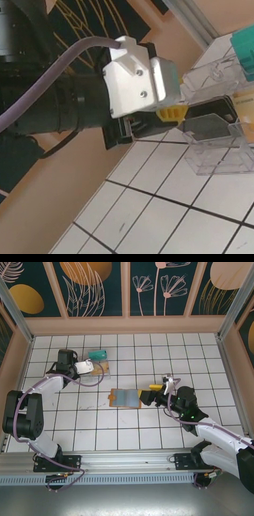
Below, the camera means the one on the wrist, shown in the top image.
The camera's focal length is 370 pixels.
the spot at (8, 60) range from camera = 354 mm
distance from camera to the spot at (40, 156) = 743 mm
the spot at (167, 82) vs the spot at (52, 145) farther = The spot at (52, 145)
